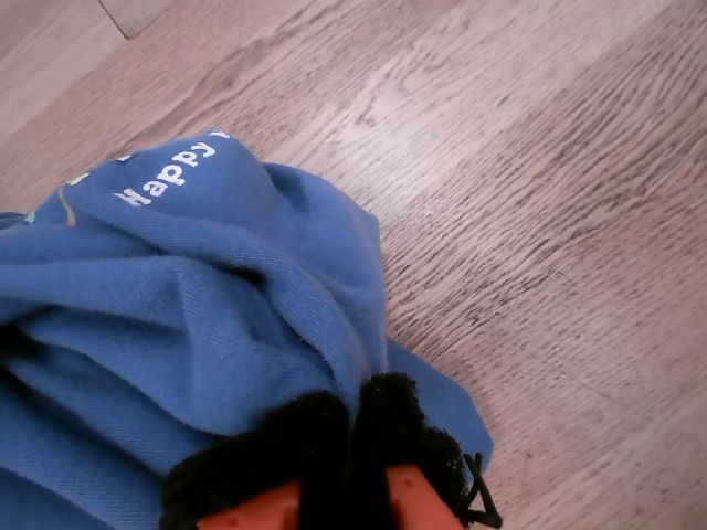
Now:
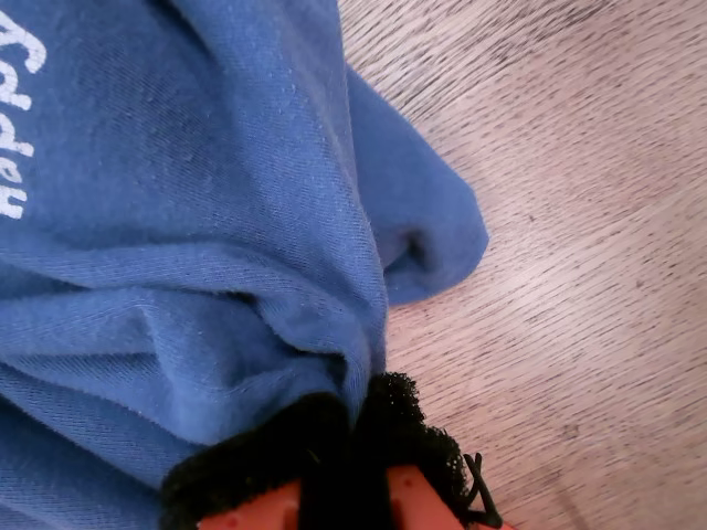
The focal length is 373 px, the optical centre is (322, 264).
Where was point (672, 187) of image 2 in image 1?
[648, 419]
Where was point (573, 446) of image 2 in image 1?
out of view
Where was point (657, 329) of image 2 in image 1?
out of view
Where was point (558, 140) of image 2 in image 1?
[536, 385]
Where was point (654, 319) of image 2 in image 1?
out of view
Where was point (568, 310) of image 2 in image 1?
out of view
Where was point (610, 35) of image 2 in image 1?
[562, 297]
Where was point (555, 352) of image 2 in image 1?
out of view
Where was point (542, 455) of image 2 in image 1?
out of view
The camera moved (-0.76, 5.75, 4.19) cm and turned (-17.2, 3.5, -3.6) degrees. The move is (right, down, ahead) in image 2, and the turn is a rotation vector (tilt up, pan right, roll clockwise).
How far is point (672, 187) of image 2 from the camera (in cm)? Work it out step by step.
In image 1: (648, 419)
Lens distortion: small
Corrected for the turn = (648, 419) rotated by (17.2, -3.5, 3.6) degrees = (582, 312)
Shift in y = 312 - 187 = 125 px
Pixels from centre = 312 - 264 = 48 px
Depth = (focal length · move down - pixels from centre · move ahead) / shift = (373 · 5.75 - 48 · 4.19) / 125 = (2144.75 - 201.12) / 125 = 1943.63 / 125 = 15.5 cm
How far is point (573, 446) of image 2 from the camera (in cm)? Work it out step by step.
In image 1: out of view, so can't triangulate
Depth by eye ≈ 17.7 cm
